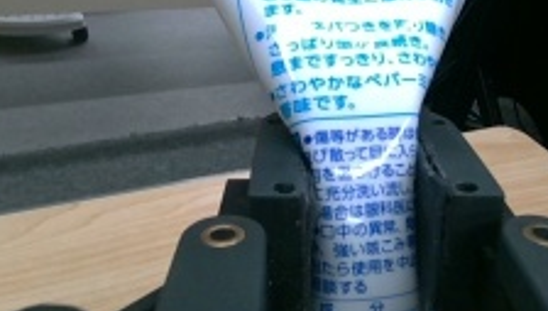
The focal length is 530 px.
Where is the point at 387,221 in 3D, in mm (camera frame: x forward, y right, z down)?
(89, 19, 11)

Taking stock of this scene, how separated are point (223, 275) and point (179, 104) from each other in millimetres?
1495

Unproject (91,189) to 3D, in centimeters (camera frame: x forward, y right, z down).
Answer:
(122.3, -41.0, 7.6)

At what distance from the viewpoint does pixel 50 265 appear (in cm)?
33.9

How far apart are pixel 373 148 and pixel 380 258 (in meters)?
0.018

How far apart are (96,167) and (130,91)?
1.119ft

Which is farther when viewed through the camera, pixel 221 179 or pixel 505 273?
pixel 221 179

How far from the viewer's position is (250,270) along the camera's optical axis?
6.5 cm

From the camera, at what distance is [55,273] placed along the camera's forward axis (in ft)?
1.101

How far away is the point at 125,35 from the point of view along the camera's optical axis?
5.966ft

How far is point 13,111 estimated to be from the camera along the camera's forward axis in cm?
141.2

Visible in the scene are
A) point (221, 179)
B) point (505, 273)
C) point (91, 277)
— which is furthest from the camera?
point (221, 179)

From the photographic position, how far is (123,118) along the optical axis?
144.1 centimetres

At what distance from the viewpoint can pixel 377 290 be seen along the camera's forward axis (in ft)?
0.288

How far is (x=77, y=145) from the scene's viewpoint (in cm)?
132.9

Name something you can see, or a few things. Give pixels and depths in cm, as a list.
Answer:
- tube (353,59): 9.2 cm

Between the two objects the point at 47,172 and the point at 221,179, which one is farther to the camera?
the point at 47,172

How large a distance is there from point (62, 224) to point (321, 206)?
31.6cm
